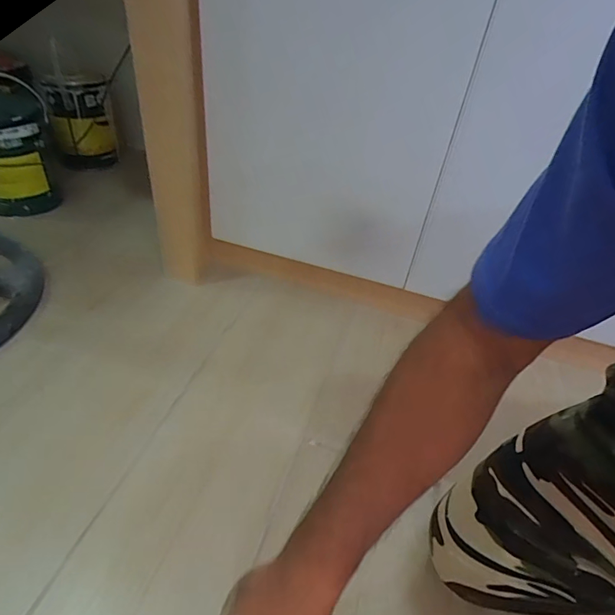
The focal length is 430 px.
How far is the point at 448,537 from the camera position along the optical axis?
45.1 centimetres

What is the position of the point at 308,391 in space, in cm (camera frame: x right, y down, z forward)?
(0.2, 13.6, 69.2)

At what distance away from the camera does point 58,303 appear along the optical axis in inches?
28.86

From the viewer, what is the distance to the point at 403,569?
19.82 inches

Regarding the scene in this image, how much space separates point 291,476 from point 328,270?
1.217 ft

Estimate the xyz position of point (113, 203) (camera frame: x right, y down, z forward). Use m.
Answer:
(-0.491, -0.261, 1.075)

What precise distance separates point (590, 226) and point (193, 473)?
20.13 inches

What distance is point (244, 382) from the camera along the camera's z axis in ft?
2.259

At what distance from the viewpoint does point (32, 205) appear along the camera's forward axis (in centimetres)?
92.7

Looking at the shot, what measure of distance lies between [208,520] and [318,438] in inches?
7.24

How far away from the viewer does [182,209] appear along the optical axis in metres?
0.747

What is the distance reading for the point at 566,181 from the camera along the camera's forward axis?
22.6 centimetres

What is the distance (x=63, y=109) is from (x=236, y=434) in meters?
0.876

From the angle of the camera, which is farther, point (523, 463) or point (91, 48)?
point (91, 48)

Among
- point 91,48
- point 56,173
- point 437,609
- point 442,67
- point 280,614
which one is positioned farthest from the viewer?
point 56,173

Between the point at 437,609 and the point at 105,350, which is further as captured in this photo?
the point at 105,350

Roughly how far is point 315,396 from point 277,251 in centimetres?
28.0

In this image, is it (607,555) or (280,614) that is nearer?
(280,614)

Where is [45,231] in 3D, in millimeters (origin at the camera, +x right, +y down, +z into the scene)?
(-609, -176, 992)

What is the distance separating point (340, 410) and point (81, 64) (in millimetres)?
978

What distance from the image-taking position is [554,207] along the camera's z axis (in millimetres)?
237

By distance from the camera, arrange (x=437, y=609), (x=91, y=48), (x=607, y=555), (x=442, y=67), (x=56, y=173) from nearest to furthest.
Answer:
(x=607, y=555) → (x=437, y=609) → (x=442, y=67) → (x=91, y=48) → (x=56, y=173)

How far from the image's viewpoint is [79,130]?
101.3cm
